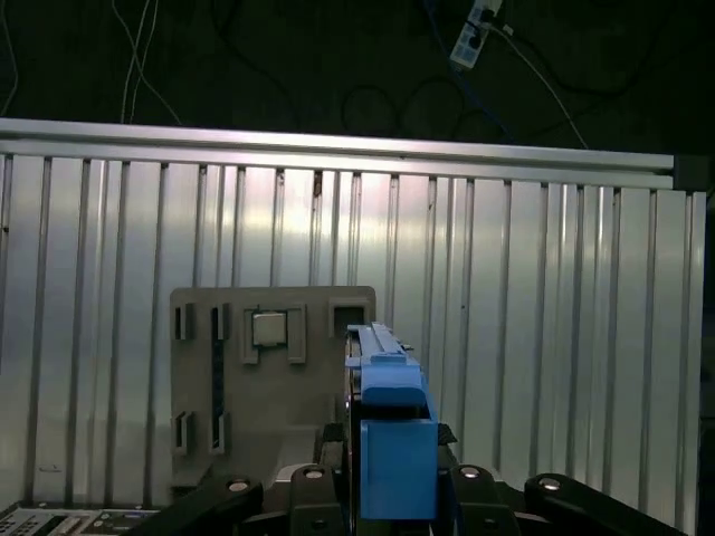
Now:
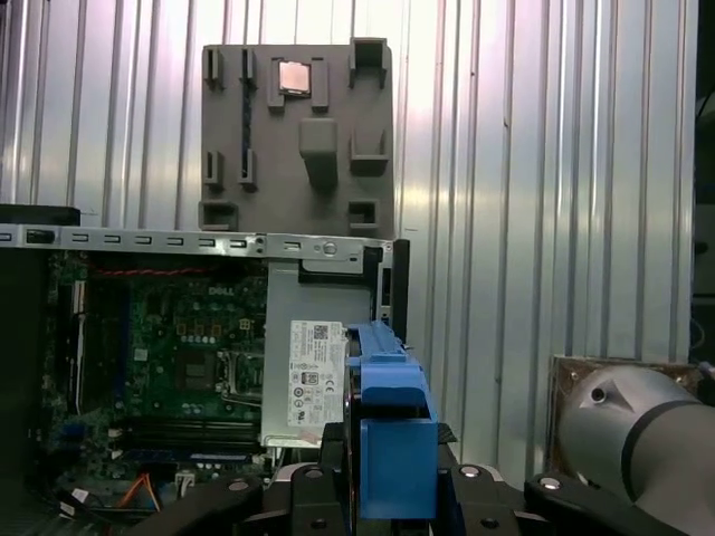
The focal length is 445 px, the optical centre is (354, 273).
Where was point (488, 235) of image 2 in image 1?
hidden
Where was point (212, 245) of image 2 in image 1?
out of view
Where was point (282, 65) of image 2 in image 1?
[255, 317]
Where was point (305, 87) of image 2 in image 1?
[281, 338]
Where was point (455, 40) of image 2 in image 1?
[443, 275]
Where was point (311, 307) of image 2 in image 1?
out of view
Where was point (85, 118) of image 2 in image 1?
[46, 372]
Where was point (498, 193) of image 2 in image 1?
[491, 442]
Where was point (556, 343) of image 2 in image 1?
out of view
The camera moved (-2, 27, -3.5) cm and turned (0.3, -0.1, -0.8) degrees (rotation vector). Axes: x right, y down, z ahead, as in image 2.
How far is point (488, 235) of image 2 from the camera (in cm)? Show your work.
In image 1: hidden, so can't triangulate
Estimated depth ≈ 49.3 cm
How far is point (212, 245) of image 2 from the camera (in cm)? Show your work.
In image 1: out of view, so can't triangulate
Estimated depth ≈ 31.1 cm
